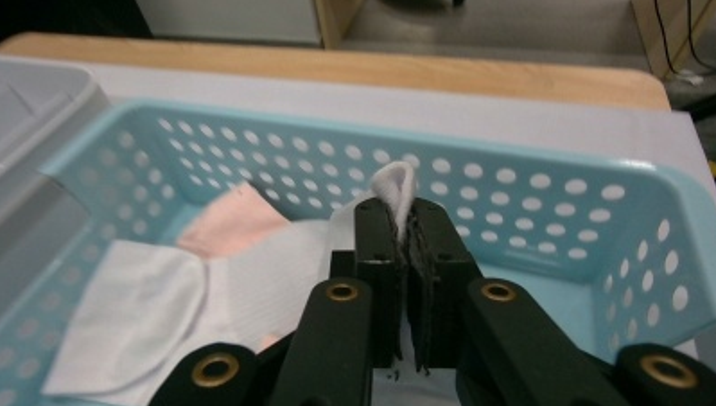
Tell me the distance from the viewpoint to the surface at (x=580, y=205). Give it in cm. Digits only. 17.7
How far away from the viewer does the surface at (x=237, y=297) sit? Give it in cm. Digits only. 20.7
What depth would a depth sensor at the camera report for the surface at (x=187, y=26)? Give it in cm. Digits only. 154.8
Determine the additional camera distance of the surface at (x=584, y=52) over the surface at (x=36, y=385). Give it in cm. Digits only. 116.5
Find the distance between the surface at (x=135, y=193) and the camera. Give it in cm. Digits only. 24.0
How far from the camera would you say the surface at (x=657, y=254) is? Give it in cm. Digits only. 15.4
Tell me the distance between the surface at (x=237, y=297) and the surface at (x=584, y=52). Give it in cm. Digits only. 155.6
